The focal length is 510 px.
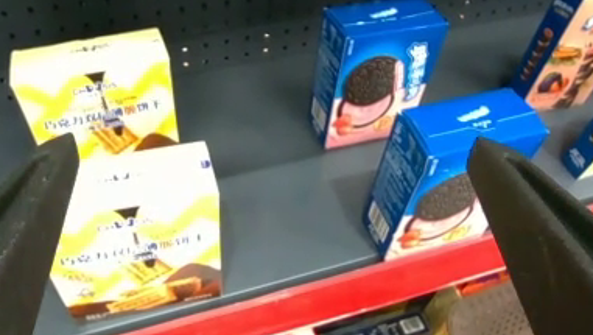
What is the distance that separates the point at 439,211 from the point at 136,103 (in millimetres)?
263

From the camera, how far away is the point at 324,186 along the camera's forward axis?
530 mm

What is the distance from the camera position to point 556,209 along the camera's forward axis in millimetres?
106

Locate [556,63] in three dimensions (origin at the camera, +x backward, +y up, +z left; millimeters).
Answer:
(-577, 112, -274)

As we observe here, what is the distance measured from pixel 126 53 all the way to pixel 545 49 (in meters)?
0.436

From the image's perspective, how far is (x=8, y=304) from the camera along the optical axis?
81 mm

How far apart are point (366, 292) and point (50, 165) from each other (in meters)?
0.405

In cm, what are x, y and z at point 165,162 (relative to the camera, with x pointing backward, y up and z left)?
(-32.6, 0.3, 8.7)

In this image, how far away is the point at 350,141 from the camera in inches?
22.42

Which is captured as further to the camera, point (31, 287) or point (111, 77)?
point (111, 77)

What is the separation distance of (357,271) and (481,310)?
158 mm

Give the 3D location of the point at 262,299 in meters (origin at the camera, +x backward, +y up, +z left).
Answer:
(-0.433, -0.113, 0.031)

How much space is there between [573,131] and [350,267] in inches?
13.14

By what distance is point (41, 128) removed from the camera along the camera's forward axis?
0.388 metres

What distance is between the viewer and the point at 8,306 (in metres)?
0.081

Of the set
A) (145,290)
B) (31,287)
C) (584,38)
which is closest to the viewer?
(31,287)

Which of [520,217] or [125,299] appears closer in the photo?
[520,217]

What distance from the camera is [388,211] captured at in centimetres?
44.2

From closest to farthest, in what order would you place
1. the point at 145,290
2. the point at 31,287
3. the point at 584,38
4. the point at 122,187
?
the point at 31,287 → the point at 122,187 → the point at 145,290 → the point at 584,38

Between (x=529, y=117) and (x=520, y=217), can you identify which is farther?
(x=529, y=117)

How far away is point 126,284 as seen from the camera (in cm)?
36.5

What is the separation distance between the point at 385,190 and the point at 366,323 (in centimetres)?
46.8

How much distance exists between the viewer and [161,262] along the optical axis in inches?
13.97
